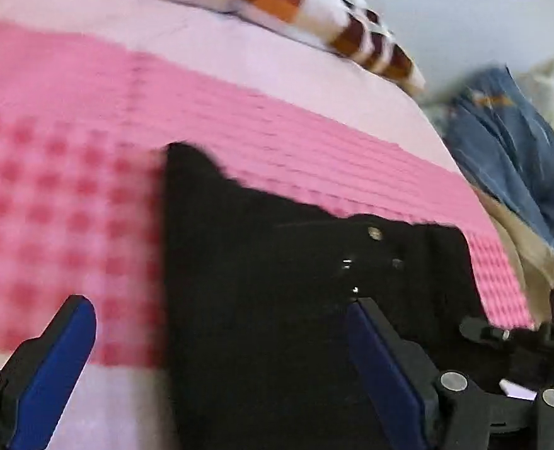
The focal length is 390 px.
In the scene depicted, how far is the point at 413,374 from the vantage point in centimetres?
8.2

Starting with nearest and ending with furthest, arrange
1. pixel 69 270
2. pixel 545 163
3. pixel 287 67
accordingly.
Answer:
pixel 69 270
pixel 287 67
pixel 545 163

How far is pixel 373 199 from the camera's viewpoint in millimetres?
428

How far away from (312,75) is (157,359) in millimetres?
455

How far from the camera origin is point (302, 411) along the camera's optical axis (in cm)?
21.5

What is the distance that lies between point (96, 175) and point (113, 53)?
15.5cm

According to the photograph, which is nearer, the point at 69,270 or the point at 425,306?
the point at 69,270

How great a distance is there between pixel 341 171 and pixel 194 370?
28.9 cm

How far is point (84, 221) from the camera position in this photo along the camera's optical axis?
0.714 ft

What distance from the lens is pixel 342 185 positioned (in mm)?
406

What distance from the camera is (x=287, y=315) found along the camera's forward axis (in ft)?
0.789

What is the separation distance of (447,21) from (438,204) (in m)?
0.543

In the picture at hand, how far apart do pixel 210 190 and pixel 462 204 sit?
0.491 m

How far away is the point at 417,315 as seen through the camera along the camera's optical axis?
29.3 cm

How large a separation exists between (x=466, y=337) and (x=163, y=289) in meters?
0.229

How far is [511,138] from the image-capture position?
84.7cm

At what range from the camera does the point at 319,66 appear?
567mm

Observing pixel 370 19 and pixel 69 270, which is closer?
pixel 69 270

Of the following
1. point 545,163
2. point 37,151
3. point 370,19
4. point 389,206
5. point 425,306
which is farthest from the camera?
point 545,163

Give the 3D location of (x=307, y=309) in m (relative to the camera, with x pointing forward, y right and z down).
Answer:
(0.249, 0.021, 0.056)

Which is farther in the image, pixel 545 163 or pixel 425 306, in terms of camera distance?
pixel 545 163

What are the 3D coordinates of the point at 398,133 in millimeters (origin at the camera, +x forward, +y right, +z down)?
(590, 199, -142)

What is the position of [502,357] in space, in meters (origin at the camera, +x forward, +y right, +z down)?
(0.255, 0.180, 0.105)
